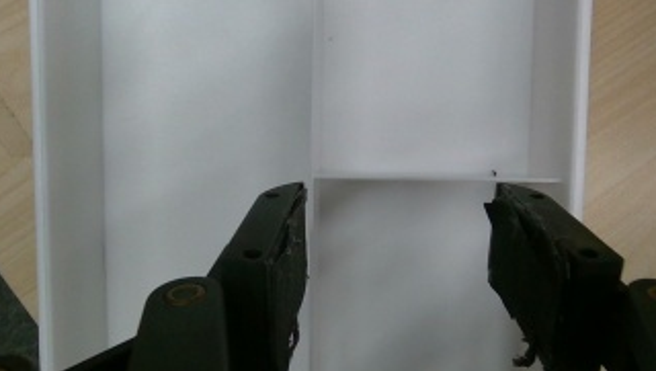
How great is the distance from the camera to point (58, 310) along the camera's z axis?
141 mm

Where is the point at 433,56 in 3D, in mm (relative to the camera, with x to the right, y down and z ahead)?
(37, -45, 154)

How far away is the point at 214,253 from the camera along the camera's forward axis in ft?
0.53

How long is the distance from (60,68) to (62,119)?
0.053 feet

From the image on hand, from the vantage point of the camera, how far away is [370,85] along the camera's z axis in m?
0.15

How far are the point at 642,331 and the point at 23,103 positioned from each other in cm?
18.8

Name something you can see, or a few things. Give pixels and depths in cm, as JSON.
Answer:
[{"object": "tray", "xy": [206, 105], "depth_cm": 15.9}]

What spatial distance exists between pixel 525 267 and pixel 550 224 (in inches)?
0.40

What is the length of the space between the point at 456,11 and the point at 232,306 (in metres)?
0.13

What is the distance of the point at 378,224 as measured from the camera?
0.16 metres

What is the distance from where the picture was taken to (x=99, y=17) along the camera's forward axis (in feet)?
0.53

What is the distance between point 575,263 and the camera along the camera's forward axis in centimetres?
7.1

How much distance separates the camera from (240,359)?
7.8cm

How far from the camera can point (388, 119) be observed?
15.5 cm

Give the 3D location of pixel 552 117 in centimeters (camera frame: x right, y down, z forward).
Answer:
(7.5, -2.3, 14.3)
